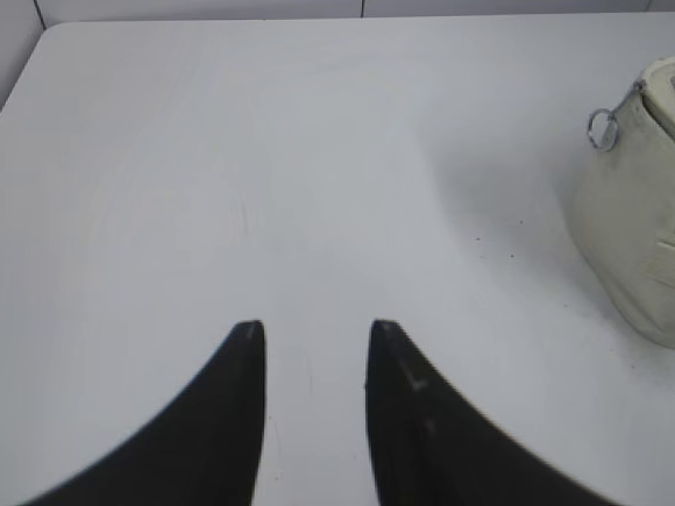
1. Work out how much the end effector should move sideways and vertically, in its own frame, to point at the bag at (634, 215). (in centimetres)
20.7cm right and 6.0cm down.
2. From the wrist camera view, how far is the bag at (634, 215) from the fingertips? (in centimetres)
32.5cm.
